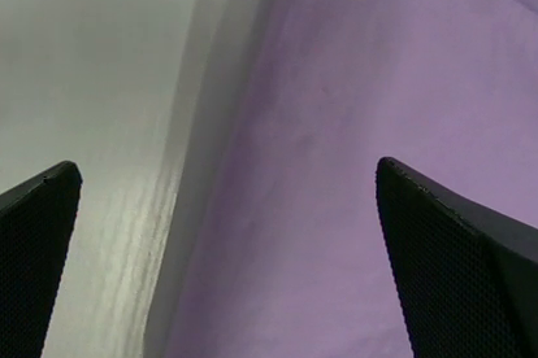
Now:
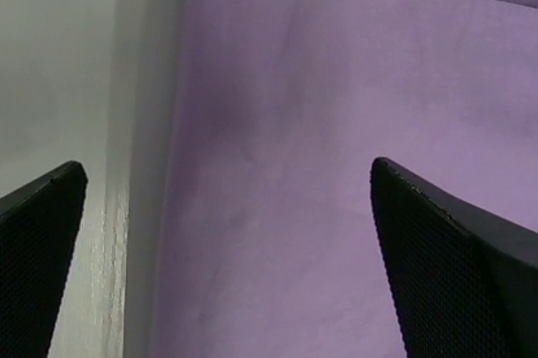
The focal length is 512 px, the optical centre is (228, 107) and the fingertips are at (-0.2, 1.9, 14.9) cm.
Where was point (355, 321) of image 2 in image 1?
[381, 280]
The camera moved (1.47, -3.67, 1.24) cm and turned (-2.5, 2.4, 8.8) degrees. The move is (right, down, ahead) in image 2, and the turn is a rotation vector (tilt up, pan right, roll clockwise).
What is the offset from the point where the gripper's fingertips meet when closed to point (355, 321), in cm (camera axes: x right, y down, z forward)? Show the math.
Match in image 1: (381, 280)
Lens distortion: small
With the camera's turn undone = (381, 280) rotated by (2.5, -2.4, -8.8) degrees = (378, 231)
Parallax in y = 231 - 321 = -90 px
Pixels from centre = 231 - 107 = 124 px
Depth = (focal length · move down - pixels from centre · move ahead) / parallax = (512 · (-3.67) - 124 · 1.24) / (-90) = (-1879.04 - 153.76) / (-90) = -2032.8 / (-90) = 22.6 cm
Right of the camera ≈ 5.7 cm
Down from the camera ≈ 9.6 cm
From the fingertips = (right, down, depth) - fingertips = (5.7, 9.6, 22.6) - (-0.2, 1.9, 14.9) = (5.9, 7.7, 7.7) cm
If I closed now, would that point be between the fingertips? no
